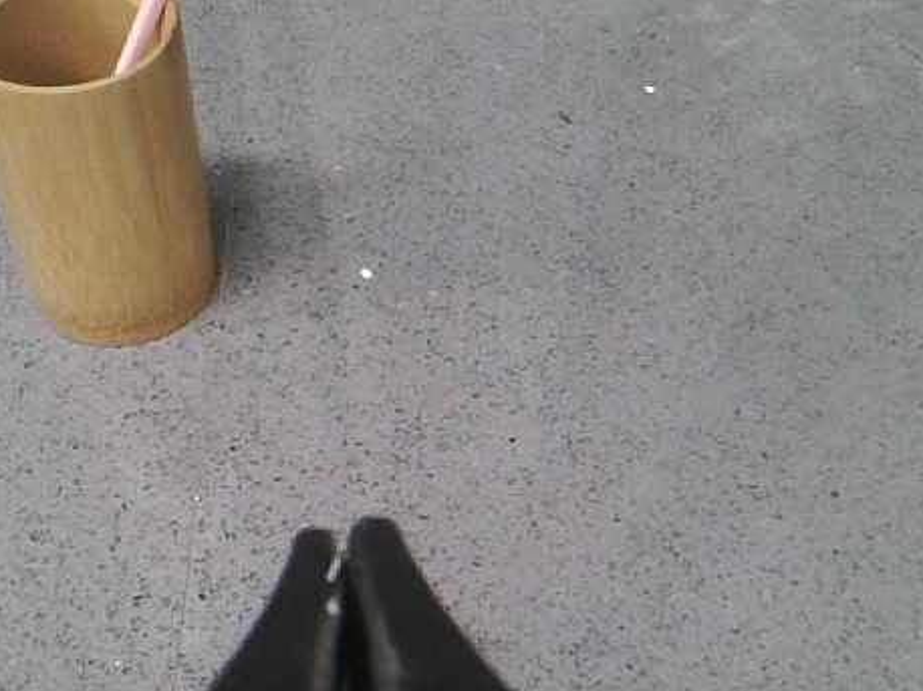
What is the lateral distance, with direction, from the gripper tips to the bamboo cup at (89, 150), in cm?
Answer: 8.7 cm to the left
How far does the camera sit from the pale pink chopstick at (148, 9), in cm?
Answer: 33.7 cm
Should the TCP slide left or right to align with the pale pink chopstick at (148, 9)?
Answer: Left
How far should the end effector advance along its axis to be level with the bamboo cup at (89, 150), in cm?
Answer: 22.7 cm
